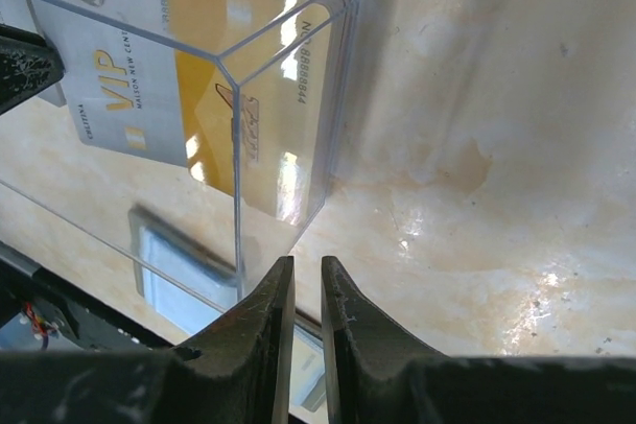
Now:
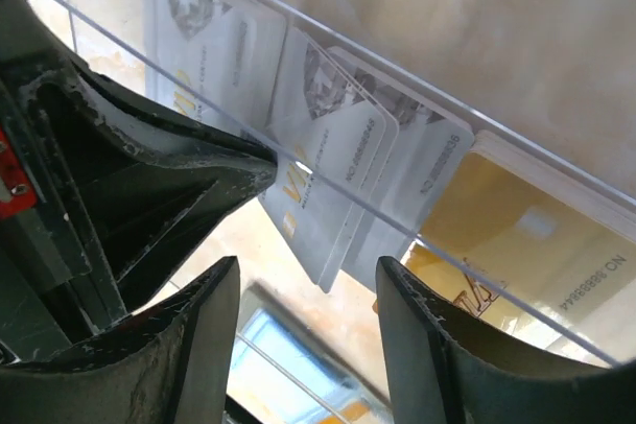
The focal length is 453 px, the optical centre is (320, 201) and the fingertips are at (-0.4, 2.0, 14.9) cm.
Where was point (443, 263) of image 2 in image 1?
[206, 95]
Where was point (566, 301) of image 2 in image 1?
[299, 94]
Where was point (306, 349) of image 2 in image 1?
[189, 256]
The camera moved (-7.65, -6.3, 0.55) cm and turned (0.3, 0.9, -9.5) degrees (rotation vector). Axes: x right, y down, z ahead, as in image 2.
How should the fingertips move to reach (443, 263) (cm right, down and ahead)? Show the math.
Match in image 1: (206, 95)
Lens distortion: small
With the camera's turn undone = (206, 95) rotated by (-0.3, -0.9, 9.5) degrees = (218, 79)
Shift in x = 218 - 443 = -225 px
Pixels from centre = 218 - 320 = -102 px
Depth = (focal length * move right - pixels from centre * move ahead) / shift = (453 * (-7.65) - (-102) * 0.55) / (-225) = (-3465.45 - (-56.1)) / (-225) = -3409.35 / (-225) = 15.2 cm
Right of the camera = (x - centre x) * depth / focal length = (443 - 320) * 15.2 / 453 = 4.1 cm
Down from the camera = (y - centre y) * depth / focal length = (263 - 201) * 15.2 / 453 = 2.1 cm
Offset = (right, down, depth) - fingertips = (4.1, 2.1, 15.2) - (-0.4, 2.0, 14.9) = (4.5, 0.1, 0.3) cm
Is that point where the fingertips would close? maybe
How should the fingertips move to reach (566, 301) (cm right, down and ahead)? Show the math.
Match in image 1: (299, 94)
Lens distortion: small
With the camera's turn undone = (299, 94) rotated by (-0.3, -0.9, 9.5) degrees = (310, 94)
Shift in x = 310 - 566 = -256 px
Pixels from centre = 310 - 320 = -10 px
Depth = (focal length * move right - pixels from centre * move ahead) / shift = (453 * (-7.65) - (-10) * 0.55) / (-256) = (-3465.45 - (-5.5)) / (-256) = -3459.95 / (-256) = 13.5 cm
Right of the camera = (x - centre x) * depth / focal length = (566 - 320) * 13.5 / 453 = 7.3 cm
Down from the camera = (y - centre y) * depth / focal length = (301 - 201) * 13.5 / 453 = 3.0 cm
Offset = (right, down, depth) - fingertips = (7.3, 3.0, 13.5) - (-0.4, 2.0, 14.9) = (7.7, 1.0, -1.4) cm
Is that point where the fingertips would close? no
